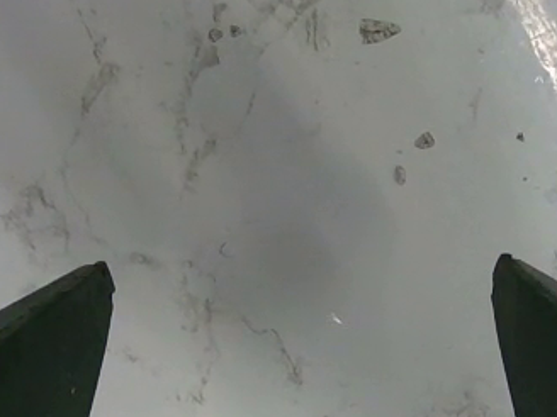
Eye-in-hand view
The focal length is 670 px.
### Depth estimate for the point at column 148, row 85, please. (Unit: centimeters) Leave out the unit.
18.1

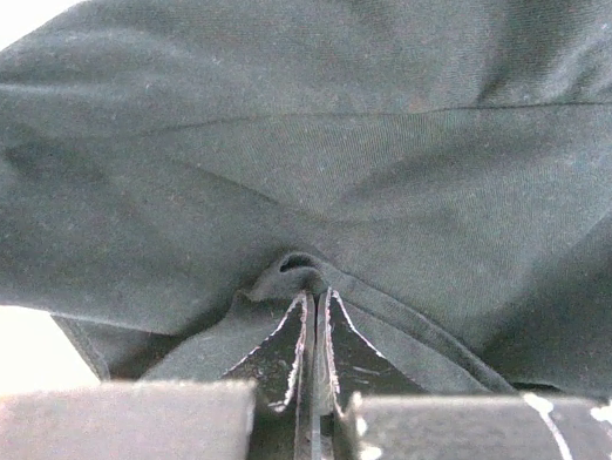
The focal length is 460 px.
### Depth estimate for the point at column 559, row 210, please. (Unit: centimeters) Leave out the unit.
13.4

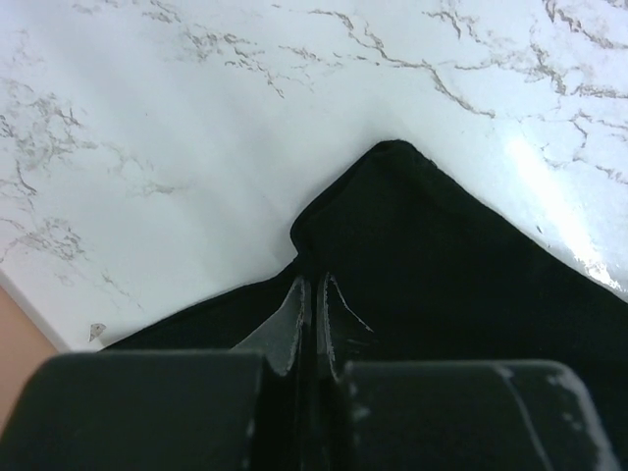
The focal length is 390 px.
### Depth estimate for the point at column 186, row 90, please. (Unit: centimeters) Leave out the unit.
13.8

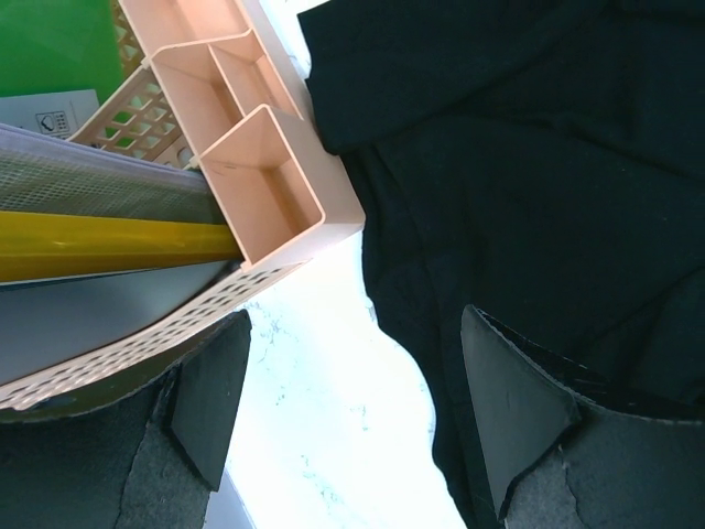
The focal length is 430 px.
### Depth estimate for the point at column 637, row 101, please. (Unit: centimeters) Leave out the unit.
25.8

